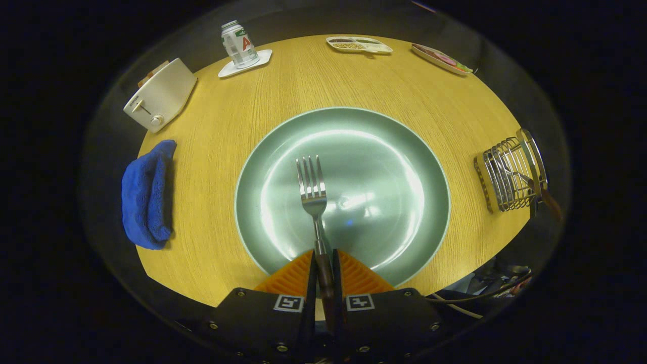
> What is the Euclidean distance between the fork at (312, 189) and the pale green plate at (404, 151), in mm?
104 millimetres
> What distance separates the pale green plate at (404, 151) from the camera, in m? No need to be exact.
0.15 metres
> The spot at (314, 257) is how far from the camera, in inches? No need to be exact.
5 inches
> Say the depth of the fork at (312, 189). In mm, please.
149 millimetres
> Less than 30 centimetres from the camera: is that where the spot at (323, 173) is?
Yes
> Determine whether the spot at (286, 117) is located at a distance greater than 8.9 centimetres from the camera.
Yes
